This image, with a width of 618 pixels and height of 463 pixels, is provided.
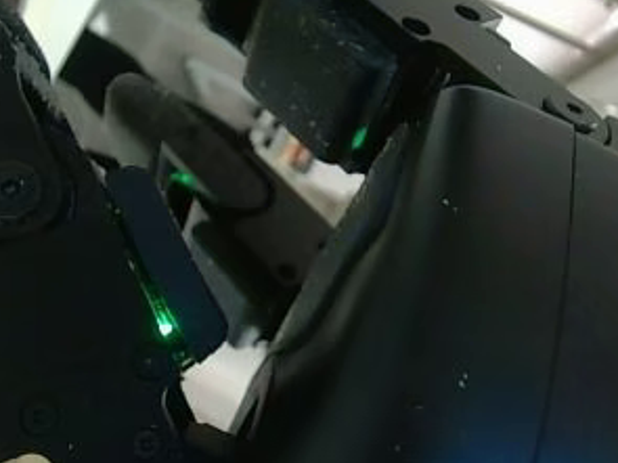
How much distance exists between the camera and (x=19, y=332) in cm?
6.7

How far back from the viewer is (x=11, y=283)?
0.224ft

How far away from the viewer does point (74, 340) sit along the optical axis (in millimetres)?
68

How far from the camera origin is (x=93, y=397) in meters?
0.067

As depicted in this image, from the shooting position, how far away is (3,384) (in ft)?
0.217
